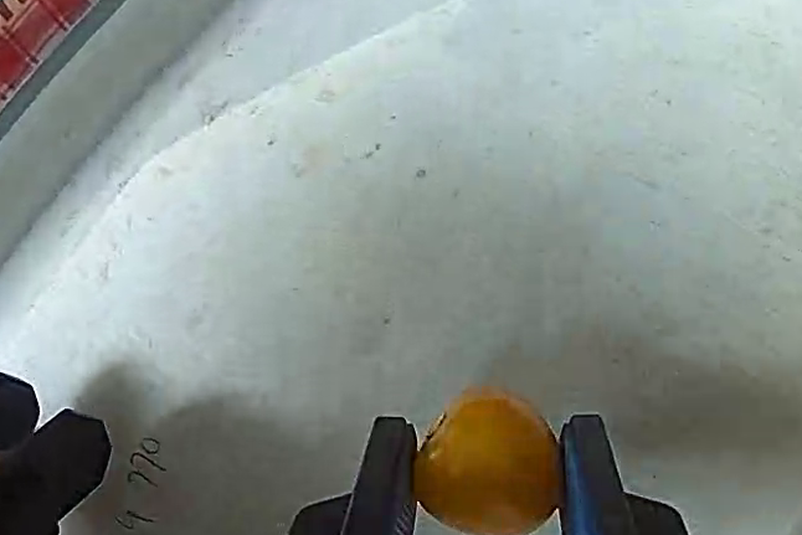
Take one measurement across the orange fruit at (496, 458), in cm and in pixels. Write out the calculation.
Actual span ~ 2.3 cm
Edges: (462, 530), (525, 402)
Apparent span = sqrt((525 - 462)**2 + (530 - 402)**2) = 143 px
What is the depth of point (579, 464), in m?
0.11
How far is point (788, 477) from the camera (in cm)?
13.3
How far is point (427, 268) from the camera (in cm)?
16.6
